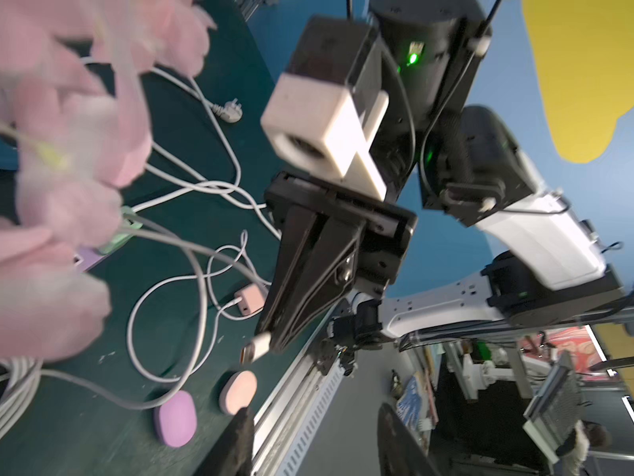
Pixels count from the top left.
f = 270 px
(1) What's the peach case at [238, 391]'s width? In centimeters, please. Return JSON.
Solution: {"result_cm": 4.8}
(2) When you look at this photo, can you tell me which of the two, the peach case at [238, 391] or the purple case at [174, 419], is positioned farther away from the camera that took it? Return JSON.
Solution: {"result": "peach case"}
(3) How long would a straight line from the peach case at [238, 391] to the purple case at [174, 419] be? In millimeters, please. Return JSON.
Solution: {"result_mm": 87}
